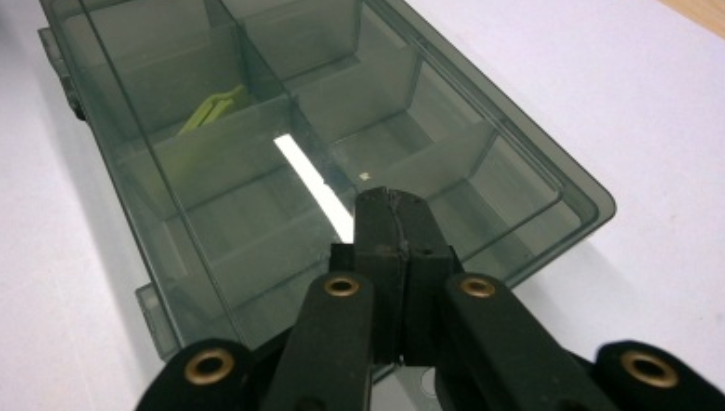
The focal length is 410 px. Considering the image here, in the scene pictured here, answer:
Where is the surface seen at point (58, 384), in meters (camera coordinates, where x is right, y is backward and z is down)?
(-0.102, -0.133, 0.060)

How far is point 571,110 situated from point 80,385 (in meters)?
0.25

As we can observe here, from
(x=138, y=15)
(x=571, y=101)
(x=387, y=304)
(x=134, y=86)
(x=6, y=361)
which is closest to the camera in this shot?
(x=387, y=304)

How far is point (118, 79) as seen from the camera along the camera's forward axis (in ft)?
0.51

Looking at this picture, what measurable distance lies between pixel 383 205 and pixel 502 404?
5.9cm

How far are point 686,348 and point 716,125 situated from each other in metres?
0.13

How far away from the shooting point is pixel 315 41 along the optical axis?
200 millimetres

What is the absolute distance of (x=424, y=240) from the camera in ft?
0.28

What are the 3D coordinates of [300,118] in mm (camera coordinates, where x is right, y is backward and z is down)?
(-23, -148, -32)

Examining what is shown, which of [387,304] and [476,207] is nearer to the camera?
[387,304]

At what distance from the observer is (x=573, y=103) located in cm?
21.8

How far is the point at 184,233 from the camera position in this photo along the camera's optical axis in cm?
16.3

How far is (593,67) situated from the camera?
23.4cm

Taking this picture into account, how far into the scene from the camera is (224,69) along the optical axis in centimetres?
18.1

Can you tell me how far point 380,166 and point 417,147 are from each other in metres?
0.02

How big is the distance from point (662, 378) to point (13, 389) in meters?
0.18

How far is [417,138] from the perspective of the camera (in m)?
0.20

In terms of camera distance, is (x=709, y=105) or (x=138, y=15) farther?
(x=709, y=105)

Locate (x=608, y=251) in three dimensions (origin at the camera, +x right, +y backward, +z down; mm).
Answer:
(105, -175, 20)

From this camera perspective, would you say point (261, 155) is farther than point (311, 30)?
No

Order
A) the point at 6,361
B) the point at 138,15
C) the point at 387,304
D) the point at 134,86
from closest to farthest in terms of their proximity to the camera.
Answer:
the point at 387,304 → the point at 6,361 → the point at 134,86 → the point at 138,15

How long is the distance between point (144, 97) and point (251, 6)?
84 mm

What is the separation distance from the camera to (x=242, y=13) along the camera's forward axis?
0.21 meters
